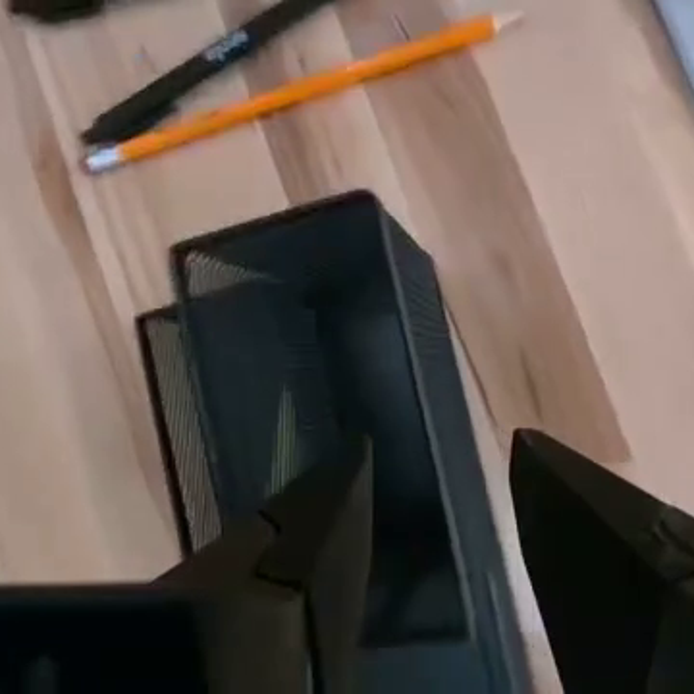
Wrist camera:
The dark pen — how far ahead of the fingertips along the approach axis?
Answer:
Measured along the approach axis, the fingertips are short of the dark pen by 0.181 meters.
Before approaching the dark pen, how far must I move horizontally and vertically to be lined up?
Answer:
The alignment correction needed for the dark pen in the gripper's frame is 0.111 meters to the left and 0.059 meters up.
